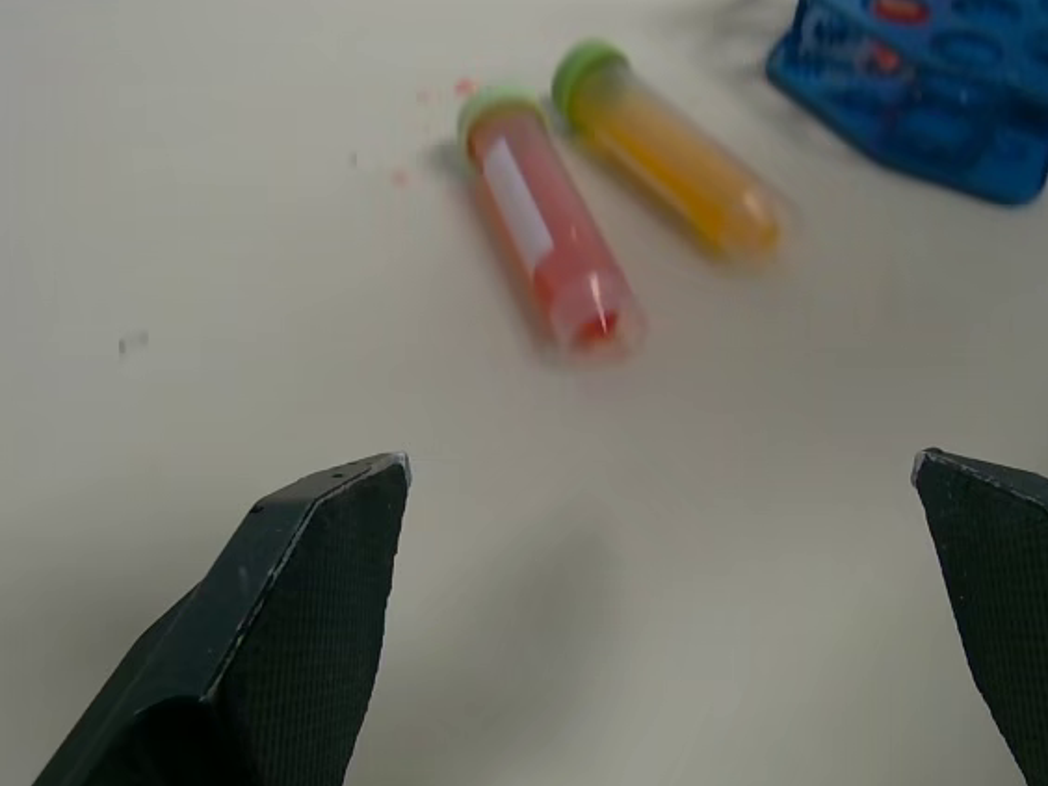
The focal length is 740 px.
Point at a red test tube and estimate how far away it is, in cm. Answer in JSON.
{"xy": [584, 300], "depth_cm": 22.4}
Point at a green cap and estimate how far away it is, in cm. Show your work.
Pixel: (588, 58)
Edge pixels: (554, 98), (609, 45)
Span in the image = √((609 − 554)² + (98 − 45)²) = 76 px
Actual span ≈ 2.9 cm
Depth = focal length × actual span / span in the image = 740 × 2.9 / 76 = 28.2 cm
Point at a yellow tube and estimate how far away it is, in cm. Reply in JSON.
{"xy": [617, 114], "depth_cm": 28.0}
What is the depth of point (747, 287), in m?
0.255
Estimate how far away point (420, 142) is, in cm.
29.9
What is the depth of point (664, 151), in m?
0.267
